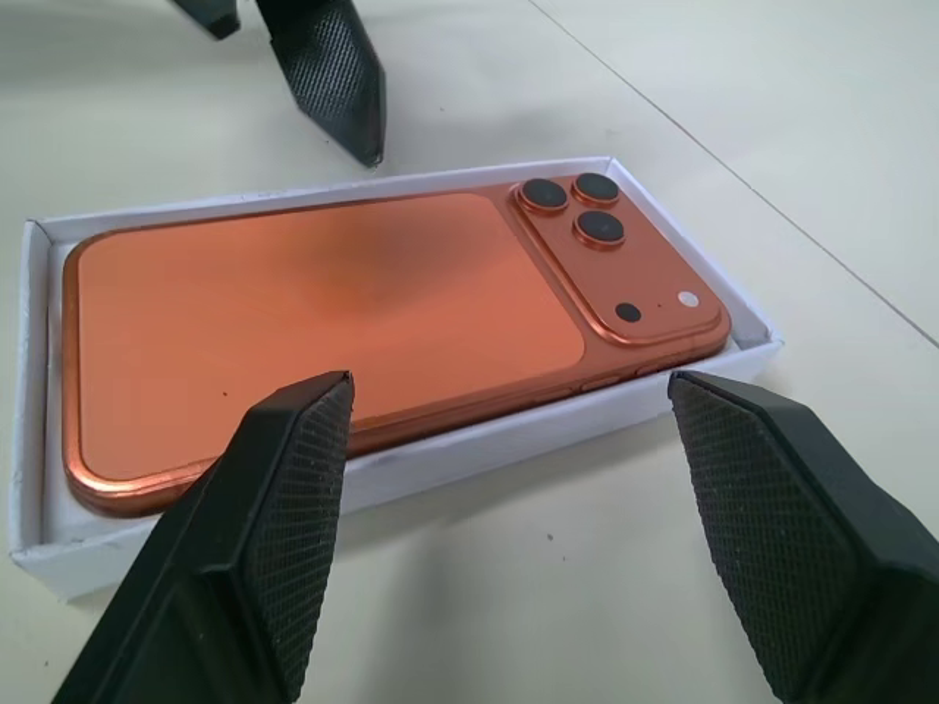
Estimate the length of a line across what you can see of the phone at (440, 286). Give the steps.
Physical size: about 17.1 cm
Endpoints: (63, 390), (655, 228)
Apparent size = sqrt((655 - 63)^2 + (390 - 228)^2) = 614 px
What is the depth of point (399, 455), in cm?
12.7
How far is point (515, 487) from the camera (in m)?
0.151
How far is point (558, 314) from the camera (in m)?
0.160
